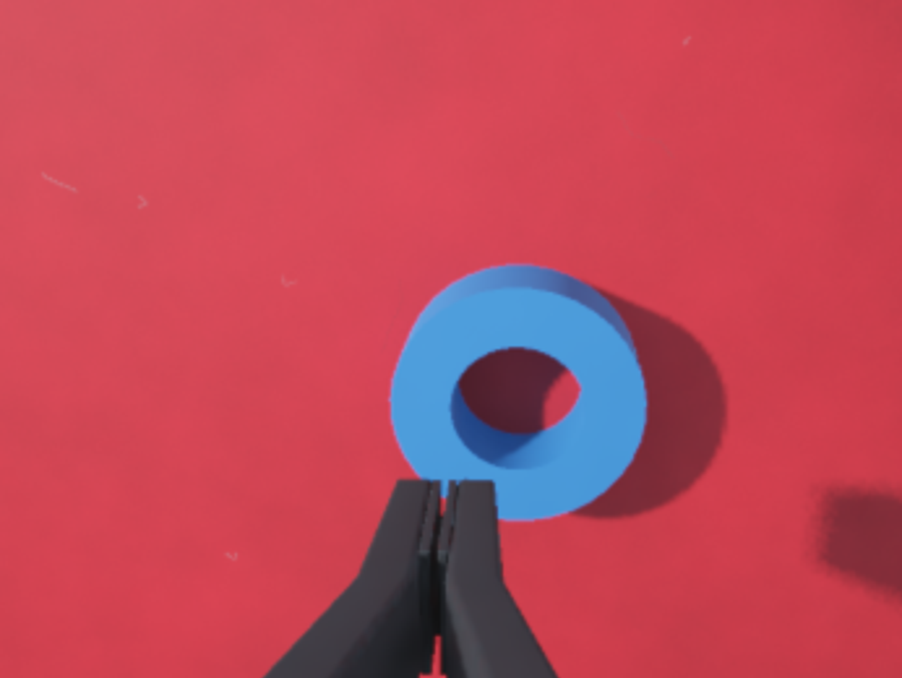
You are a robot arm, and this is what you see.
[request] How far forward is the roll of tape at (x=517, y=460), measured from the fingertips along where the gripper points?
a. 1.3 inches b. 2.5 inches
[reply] b.
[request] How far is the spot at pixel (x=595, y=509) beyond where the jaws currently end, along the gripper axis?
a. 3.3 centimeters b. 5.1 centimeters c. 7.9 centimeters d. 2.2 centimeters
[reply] c.
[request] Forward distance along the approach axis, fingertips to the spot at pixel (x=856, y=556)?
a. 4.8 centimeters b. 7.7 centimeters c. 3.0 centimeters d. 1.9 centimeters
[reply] b.
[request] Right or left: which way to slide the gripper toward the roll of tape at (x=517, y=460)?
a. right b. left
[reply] a.
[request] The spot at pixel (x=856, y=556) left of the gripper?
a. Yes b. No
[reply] b.
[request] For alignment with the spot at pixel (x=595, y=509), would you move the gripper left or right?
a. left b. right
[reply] b.
